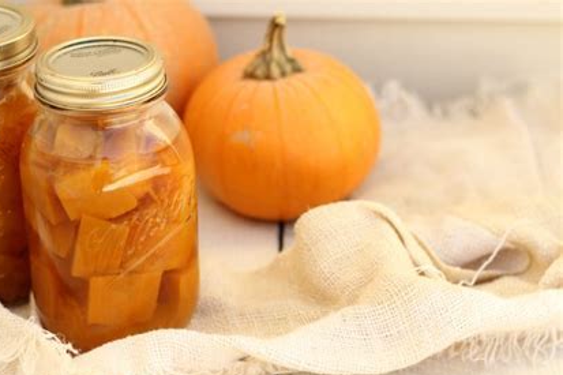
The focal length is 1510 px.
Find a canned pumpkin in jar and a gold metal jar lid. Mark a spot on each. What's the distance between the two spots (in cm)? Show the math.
Canned pumpkin in jar: at (108, 195), depth: about 82.9 cm
Gold metal jar lid: at (100, 74), depth: about 82.0 cm
Offset in the image plane: about 6.6 cm
Depth offset = 82.9 - 82.0 = 0.9 cm
Straight-line distance = sqrt(offset in the image plane^2 + depth offset^2) = sqrt(6.6^2 + 0.9^2) = 6.7 cm
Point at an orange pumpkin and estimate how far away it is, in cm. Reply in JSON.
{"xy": [282, 130], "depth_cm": 98.2}
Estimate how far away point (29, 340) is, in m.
0.850
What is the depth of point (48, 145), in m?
0.836
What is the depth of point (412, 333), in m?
0.847
